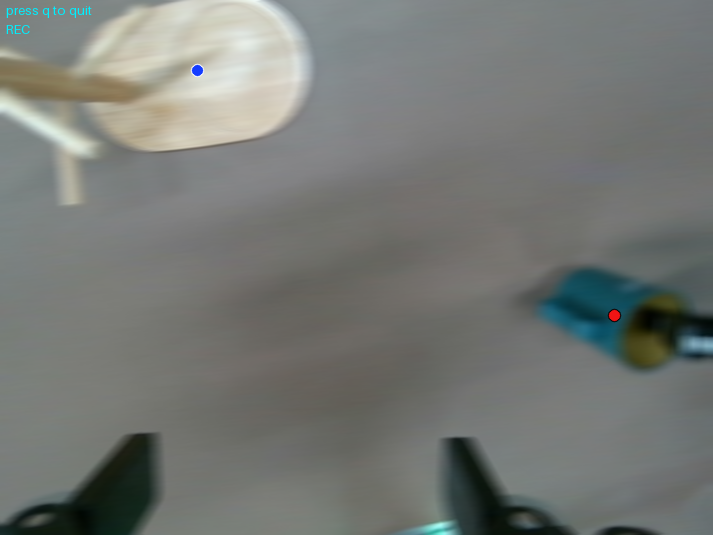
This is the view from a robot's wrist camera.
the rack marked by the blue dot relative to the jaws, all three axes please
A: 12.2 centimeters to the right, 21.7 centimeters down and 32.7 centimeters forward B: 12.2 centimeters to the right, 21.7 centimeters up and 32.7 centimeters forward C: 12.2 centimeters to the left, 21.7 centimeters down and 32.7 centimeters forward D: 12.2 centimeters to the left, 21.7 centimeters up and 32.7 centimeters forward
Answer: D
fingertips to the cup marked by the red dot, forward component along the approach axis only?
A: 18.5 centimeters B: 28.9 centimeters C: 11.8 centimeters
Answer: B
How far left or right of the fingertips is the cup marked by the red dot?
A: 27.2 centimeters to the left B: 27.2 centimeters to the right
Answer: B
